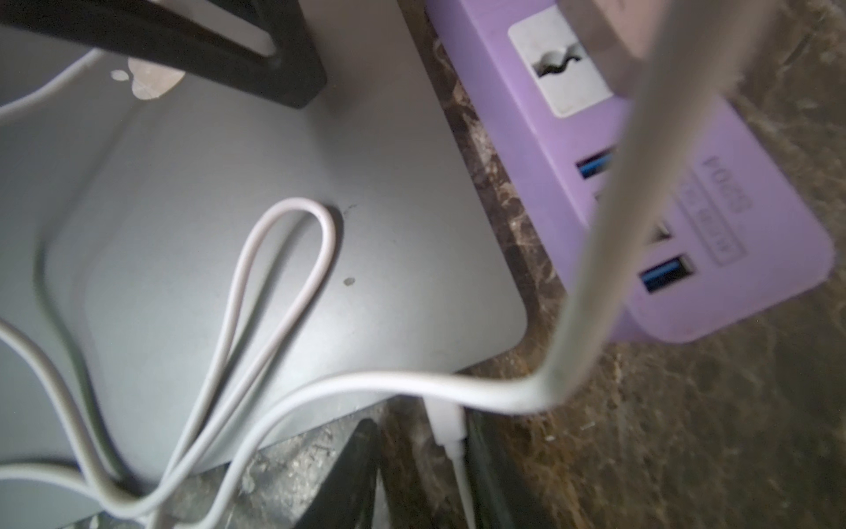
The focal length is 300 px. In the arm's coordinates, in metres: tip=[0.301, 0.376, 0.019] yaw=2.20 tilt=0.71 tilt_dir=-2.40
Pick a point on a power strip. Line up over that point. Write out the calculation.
Power strip: pixel (741, 248)
Where the gripper would land: (424, 426)
Gap right in the picture ~ 0.079 m
Gap up in the picture ~ 0.048 m
Picture right, in the arm's axes = (cos(yaw), sin(yaw)) = (cos(2.20), sin(2.20)) = (-0.589, 0.808)
Picture up, in the arm's axes = (-sin(yaw), cos(yaw)) = (-0.808, -0.589)
Move = gap right * picture right + gap up * picture up = 0.079 * (-0.589, 0.808) + 0.048 * (-0.808, -0.589) = (-0.085, 0.036) m
Target = tip + move = (0.301, 0.376) + (-0.085, 0.036) = (0.216, 0.412) m
Length of the move = sqrt((-0.085)**2 + 0.036**2) = 0.092 m
Lined up before moving (within 0.02 m)? 0.092 >= 0.02, so no
